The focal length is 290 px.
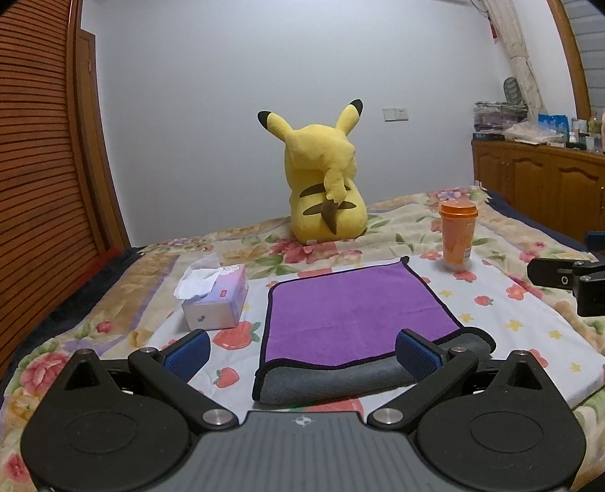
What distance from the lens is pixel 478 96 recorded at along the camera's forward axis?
1607 mm

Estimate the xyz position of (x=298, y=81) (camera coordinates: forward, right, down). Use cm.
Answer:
(158.8, -2.7, -102.6)

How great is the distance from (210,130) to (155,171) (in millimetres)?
463

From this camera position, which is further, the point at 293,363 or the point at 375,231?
the point at 375,231

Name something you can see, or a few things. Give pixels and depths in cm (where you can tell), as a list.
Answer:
- orange cup (457, 234): 50.3 cm
- tissue box (215, 299): 45.3 cm
- wooden cabinet (554, 186)
- purple towel (352, 306): 46.7 cm
- yellow plush (325, 190): 81.0 cm
- white fruit-print cloth (526, 330): 31.6 cm

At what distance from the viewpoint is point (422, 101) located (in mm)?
1645

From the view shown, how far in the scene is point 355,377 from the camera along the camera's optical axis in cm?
30.1

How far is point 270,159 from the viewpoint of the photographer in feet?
5.712

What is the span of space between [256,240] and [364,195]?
1075 millimetres

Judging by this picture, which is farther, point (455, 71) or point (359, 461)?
point (455, 71)

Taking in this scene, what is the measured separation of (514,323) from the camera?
1.112 ft

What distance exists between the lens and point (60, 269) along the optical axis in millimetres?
601

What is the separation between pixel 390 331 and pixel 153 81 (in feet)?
6.519

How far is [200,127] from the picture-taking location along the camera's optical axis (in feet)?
5.378

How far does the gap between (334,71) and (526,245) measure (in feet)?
4.963

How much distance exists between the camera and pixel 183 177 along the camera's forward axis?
173.5 centimetres

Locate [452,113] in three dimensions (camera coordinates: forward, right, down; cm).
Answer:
(166.4, 103.9, -94.2)

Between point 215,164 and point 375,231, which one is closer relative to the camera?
point 375,231
